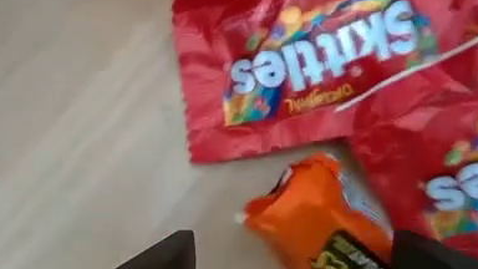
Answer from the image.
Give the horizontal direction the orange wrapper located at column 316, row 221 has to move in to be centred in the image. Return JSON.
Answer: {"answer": "left"}
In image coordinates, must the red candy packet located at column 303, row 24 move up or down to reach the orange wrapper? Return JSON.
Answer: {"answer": "down"}
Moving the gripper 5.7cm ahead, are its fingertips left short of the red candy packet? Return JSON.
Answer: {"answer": false}
